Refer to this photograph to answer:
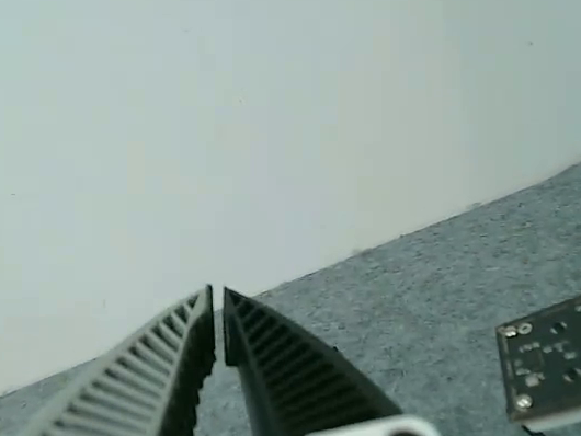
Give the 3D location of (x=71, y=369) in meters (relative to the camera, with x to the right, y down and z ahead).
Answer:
(-0.220, 0.153, 0.491)

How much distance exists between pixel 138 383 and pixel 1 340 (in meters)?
0.474

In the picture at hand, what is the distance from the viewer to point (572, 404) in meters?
0.132

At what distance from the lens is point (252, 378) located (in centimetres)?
9.8

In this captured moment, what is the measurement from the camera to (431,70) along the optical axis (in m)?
0.441

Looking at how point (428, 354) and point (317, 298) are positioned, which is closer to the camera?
point (428, 354)

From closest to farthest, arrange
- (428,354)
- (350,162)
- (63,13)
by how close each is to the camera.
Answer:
(428,354) → (63,13) → (350,162)

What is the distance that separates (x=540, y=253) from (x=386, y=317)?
0.405 feet

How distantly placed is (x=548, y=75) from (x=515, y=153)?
7.4cm

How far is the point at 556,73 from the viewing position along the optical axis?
1.496 feet

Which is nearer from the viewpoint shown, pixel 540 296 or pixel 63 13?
pixel 540 296

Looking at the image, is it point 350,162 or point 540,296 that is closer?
point 540,296

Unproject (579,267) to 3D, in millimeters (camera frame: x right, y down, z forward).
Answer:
(196, 34, 349)

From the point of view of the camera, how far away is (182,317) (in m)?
0.116

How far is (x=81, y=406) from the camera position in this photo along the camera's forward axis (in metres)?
0.082

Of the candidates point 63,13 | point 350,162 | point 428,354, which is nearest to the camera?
point 428,354

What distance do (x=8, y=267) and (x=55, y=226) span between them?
6.3 cm

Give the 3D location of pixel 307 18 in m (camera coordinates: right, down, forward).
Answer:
(0.014, -0.167, 0.414)

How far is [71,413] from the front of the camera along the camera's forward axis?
0.264 feet

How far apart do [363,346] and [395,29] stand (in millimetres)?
265

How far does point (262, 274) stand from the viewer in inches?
19.06

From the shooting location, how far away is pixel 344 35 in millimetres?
422

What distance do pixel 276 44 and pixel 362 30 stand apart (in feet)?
0.242
